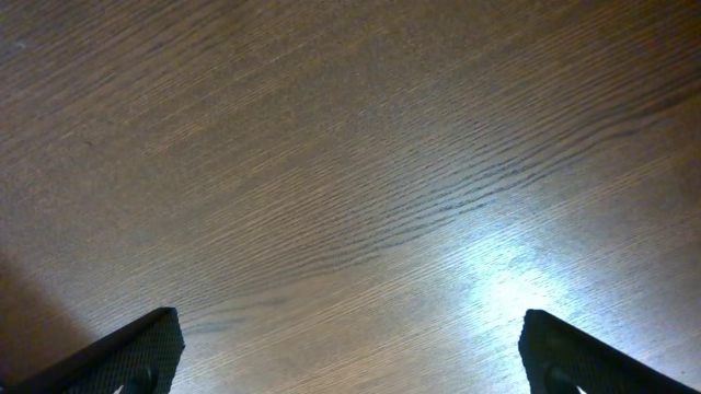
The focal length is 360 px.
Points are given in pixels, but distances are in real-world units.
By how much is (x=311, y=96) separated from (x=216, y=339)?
19.7 cm

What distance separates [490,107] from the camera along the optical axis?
22.5cm

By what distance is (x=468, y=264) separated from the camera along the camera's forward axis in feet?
0.855

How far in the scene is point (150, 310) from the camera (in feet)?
0.864

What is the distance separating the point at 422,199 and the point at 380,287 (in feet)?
0.241

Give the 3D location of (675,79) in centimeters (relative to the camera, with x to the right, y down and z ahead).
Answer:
(20.8, -7.4, 22.4)

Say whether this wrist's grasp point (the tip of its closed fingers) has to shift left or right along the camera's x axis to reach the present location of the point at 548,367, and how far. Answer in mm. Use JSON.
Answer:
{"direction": "right", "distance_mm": 47}

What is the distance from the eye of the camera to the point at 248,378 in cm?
28.5

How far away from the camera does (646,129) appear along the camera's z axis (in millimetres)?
233

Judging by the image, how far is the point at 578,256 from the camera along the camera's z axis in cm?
26.2

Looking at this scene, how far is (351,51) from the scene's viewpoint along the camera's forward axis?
21.3 centimetres

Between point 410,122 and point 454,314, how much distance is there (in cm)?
15.3

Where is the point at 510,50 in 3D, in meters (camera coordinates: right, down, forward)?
(0.100, -0.088, 0.215)

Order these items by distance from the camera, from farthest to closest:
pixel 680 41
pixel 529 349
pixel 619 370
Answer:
pixel 680 41 > pixel 529 349 > pixel 619 370

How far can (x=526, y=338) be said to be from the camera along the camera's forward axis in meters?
0.092

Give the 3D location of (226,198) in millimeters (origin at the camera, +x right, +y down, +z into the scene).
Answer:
(-81, 2, 239)

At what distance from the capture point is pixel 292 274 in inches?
10.15

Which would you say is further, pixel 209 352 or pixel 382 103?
pixel 209 352

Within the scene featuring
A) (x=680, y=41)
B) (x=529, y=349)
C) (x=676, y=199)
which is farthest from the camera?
(x=676, y=199)

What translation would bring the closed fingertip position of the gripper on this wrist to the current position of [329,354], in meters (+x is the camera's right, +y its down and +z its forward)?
(-0.014, 0.091, 0.186)

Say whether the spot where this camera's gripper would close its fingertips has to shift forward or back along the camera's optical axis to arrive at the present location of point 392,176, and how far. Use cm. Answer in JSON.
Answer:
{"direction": "forward", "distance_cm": 14.3}

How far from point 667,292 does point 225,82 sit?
0.361 metres

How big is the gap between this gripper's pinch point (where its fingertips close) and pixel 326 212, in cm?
15.2

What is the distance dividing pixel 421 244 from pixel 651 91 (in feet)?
0.581

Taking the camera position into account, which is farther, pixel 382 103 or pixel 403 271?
pixel 403 271

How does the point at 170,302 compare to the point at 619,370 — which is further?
the point at 170,302

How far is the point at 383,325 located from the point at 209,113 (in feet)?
0.648
